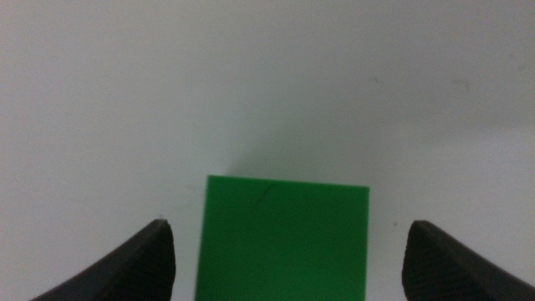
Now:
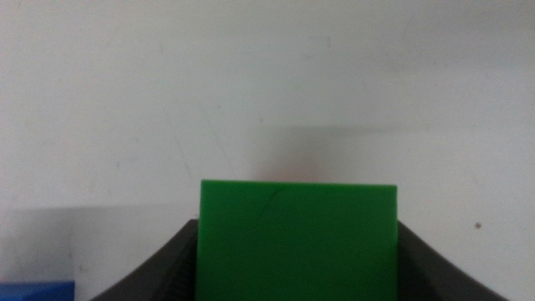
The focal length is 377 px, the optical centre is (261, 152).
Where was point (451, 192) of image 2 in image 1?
out of view
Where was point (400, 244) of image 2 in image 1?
on the gripper
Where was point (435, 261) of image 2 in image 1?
on the gripper
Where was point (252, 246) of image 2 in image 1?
moved
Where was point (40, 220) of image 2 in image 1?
out of view
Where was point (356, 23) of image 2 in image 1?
out of view
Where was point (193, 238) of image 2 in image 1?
on the gripper
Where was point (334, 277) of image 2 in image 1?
moved
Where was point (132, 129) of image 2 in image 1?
out of view
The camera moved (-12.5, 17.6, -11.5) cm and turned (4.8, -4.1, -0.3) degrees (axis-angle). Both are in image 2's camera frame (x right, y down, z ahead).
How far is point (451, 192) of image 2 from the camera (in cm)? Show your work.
In image 1: out of view, so can't triangulate
Estimated depth ~ 23.5 cm
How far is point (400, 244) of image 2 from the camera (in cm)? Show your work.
In image 1: it moves with the camera, so can't triangulate
Estimated depth ~ 10.0 cm
